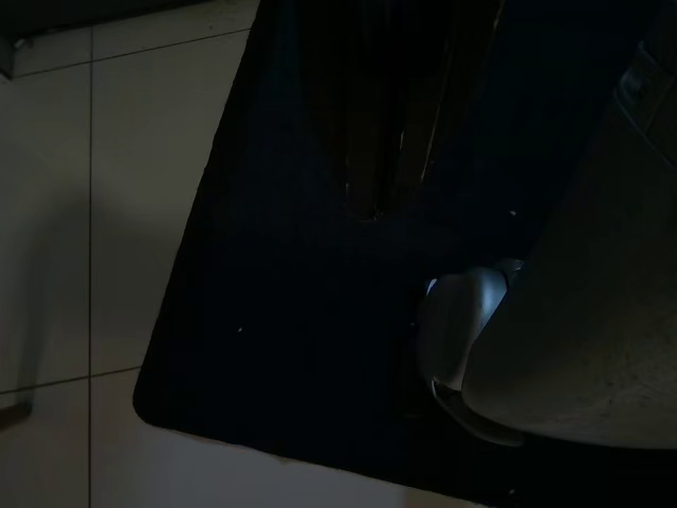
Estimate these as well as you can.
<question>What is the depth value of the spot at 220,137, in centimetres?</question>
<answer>82.1 cm.</answer>
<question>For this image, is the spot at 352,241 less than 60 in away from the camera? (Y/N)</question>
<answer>Y.</answer>
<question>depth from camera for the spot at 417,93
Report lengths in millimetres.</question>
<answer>65 mm.</answer>
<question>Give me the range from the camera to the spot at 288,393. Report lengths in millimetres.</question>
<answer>687 mm.</answer>
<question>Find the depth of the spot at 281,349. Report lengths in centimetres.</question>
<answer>70.8 cm.</answer>
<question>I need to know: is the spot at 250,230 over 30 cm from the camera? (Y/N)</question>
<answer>Y.</answer>
